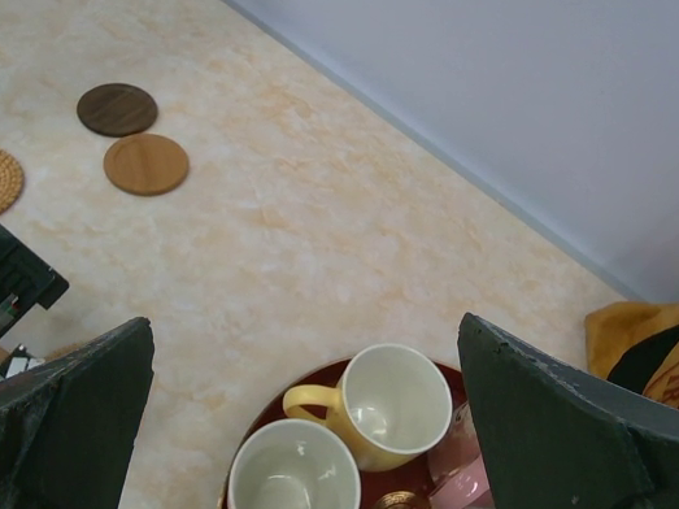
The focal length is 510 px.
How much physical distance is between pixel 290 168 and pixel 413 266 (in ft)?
0.616

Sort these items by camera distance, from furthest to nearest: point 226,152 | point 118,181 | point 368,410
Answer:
point 226,152, point 118,181, point 368,410

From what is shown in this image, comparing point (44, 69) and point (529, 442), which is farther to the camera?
point (44, 69)

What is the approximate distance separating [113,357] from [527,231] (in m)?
0.597

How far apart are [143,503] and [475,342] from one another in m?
0.343

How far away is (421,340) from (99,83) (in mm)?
493

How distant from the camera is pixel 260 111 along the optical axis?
2.146 ft

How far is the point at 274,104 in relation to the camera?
667 millimetres

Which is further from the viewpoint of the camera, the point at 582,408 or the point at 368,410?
the point at 368,410

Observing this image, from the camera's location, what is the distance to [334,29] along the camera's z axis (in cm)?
72.1

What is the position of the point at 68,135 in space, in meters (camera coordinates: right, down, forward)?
(-0.305, -0.134, 0.559)

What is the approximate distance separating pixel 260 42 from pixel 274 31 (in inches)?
1.98

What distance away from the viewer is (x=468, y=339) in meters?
0.144

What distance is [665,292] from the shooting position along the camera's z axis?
62.2cm

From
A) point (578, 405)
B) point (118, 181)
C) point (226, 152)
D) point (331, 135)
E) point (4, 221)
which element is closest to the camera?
point (578, 405)

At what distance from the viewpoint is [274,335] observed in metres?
0.479

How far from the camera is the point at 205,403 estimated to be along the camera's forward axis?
42.8 cm

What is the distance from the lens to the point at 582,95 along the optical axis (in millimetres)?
563

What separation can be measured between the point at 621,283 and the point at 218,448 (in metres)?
0.517

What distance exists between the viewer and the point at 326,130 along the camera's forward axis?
661 mm

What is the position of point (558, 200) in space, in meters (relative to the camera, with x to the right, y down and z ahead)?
(0.275, -0.067, 0.647)

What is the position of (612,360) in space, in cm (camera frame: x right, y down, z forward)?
(28.4, 11.0, 53.5)

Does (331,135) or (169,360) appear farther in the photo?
(331,135)
